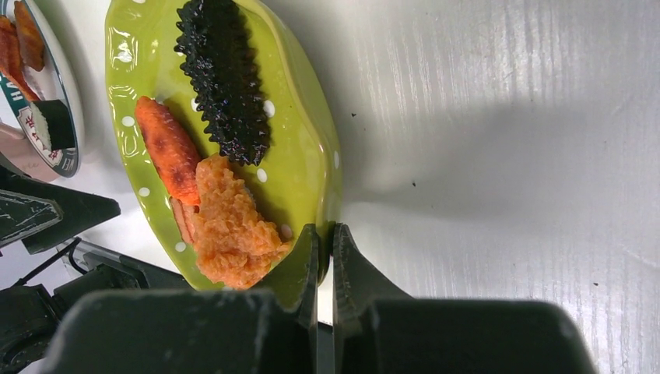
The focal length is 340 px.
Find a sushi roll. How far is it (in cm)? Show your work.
Pixel: (54, 128)
Edges: (48, 100), (58, 149)
Size in pixels = sqrt((58 - 48)^2 + (149 - 100)^2) = 50 px
Real size: about 4.8 cm
Depth = focal length * real size / size in pixels = 340 * 4.8 / 50 = 32.6 cm
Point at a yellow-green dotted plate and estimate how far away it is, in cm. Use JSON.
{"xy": [294, 182], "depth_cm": 15.9}
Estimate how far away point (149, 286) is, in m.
0.393
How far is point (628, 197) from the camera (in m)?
0.098
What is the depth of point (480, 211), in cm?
12.6
